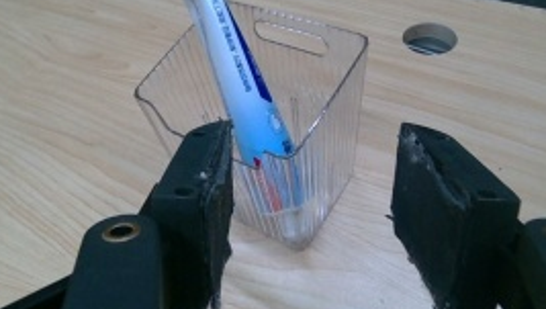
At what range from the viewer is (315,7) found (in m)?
0.47

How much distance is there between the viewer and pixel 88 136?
0.39 metres

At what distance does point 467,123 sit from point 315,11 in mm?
207

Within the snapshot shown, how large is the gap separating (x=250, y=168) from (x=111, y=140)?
0.19 meters

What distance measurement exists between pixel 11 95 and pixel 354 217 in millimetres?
360

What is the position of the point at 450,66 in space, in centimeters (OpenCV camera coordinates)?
(15.7, -7.8, 38.9)

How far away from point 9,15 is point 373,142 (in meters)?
0.48

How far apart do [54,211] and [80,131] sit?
8.3cm

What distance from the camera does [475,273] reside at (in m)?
0.08

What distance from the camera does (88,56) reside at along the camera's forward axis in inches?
18.40

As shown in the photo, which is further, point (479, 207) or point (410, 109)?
point (410, 109)

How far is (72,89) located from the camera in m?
0.44

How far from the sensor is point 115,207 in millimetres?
338

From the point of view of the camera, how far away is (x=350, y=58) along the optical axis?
259 millimetres

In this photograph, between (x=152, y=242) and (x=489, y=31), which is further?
(x=489, y=31)

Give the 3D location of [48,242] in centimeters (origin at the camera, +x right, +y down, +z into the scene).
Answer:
(-16.4, 6.4, 32.6)

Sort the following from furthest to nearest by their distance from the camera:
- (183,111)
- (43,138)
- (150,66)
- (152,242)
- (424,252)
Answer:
(150,66)
(43,138)
(183,111)
(424,252)
(152,242)

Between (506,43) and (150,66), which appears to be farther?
(150,66)

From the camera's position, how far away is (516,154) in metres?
0.32

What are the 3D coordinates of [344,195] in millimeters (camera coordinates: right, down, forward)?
(51, 29, 319)

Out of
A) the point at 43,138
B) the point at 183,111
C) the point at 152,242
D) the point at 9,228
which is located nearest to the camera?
the point at 152,242

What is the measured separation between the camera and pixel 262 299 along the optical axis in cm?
27.8
